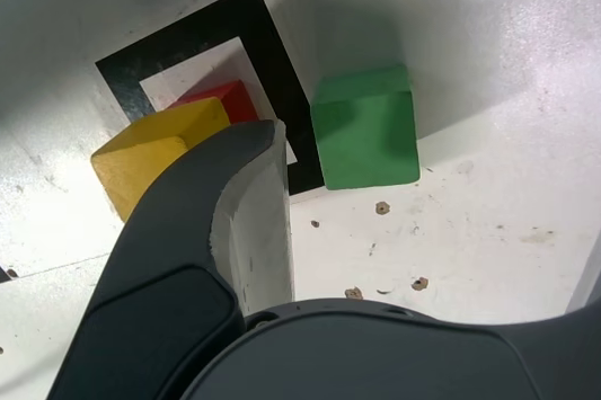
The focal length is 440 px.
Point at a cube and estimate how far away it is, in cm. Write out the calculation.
Position in the image: (133, 158)
Edges: (106, 190), (204, 99)
Size in the image = √((204 − 106)² + (190 − 99)²) = 134 px
Physical size ≈ 5.1 cm
Distance from the camera = focal length × physical size / size in the image = 440 × 5.1 / 134 = 16.7 cm
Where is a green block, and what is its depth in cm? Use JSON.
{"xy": [362, 110], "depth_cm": 17.0}
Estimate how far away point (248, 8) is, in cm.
20.1
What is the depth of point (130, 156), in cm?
15.4
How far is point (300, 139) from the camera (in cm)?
22.6
